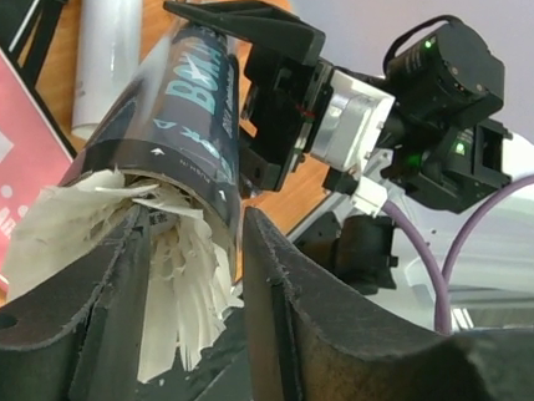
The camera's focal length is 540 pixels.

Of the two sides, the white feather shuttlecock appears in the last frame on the left.
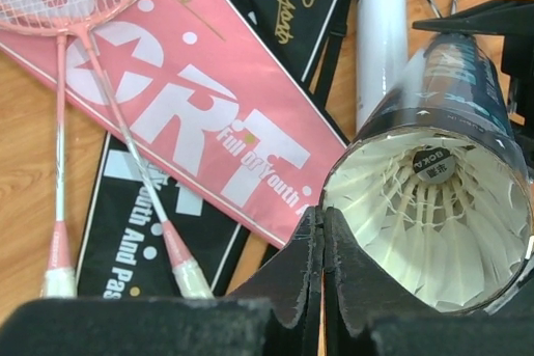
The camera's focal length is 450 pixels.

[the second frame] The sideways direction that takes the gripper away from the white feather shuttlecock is left.
